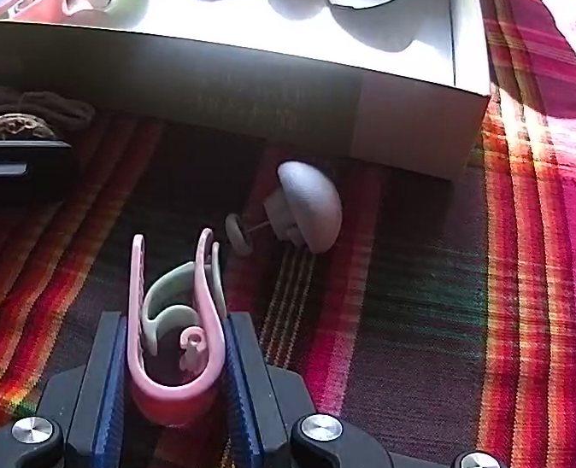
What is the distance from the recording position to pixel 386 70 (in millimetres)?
142

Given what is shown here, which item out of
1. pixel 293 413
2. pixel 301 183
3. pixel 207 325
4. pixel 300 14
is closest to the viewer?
pixel 293 413

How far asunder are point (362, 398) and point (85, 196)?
103 millimetres

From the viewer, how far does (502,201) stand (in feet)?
0.538

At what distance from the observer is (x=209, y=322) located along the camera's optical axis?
113 millimetres

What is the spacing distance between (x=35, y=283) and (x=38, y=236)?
1.7 cm

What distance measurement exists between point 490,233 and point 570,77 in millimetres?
110

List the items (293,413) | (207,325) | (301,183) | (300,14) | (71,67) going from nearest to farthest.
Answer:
1. (293,413)
2. (207,325)
3. (301,183)
4. (71,67)
5. (300,14)

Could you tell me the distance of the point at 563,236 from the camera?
15.7 centimetres

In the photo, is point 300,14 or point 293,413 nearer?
point 293,413

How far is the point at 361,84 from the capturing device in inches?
5.82

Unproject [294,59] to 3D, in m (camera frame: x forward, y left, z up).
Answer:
(0.146, -0.003, 0.050)

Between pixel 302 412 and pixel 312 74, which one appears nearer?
pixel 302 412

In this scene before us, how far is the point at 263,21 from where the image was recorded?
21.5 centimetres

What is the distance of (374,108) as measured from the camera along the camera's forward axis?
0.504 ft

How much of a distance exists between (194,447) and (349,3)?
0.610 feet

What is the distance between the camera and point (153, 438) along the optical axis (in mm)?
115

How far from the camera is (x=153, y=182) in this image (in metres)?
0.161

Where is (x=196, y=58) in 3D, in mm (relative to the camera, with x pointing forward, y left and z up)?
(152, 26, 53)

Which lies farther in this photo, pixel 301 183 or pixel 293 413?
pixel 301 183

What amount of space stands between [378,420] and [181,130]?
0.374 ft

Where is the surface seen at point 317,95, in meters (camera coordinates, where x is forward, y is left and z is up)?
(0.155, -0.010, 0.041)

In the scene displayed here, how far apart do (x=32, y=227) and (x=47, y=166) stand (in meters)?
0.024
